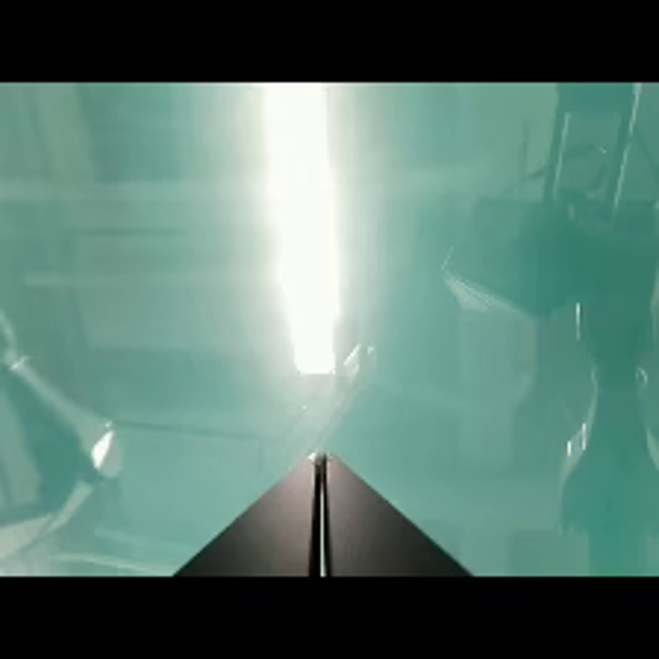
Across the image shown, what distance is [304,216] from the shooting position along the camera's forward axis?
264mm

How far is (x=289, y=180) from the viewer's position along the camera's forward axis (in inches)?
10.24

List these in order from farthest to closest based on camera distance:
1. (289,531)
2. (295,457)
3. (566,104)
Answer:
(295,457), (566,104), (289,531)

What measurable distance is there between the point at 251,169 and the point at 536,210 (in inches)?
4.22

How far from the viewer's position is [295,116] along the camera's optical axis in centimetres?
25.0

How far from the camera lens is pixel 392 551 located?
133mm

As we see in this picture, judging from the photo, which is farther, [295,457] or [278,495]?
[295,457]

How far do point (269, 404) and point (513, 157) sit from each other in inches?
5.61

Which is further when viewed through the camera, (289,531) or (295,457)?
(295,457)

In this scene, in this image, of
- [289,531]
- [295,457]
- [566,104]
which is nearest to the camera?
[289,531]

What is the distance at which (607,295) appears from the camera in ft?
0.79

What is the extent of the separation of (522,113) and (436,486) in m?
0.15

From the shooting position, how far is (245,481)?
32.4 cm

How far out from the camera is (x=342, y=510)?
155 millimetres

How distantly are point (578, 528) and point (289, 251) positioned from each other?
0.17m

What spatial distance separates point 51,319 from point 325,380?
0.14 metres

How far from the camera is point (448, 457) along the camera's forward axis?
0.936 feet

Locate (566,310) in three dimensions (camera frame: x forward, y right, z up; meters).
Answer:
(0.247, 0.102, 0.020)

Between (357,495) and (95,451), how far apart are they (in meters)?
0.22

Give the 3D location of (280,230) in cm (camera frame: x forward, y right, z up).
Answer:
(26.9, -0.2, 5.4)

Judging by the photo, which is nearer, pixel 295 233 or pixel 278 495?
pixel 278 495

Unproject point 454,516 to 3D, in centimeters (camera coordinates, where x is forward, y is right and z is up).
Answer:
(29.5, 7.4, -6.6)

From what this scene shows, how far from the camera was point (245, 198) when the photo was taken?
0.27 meters
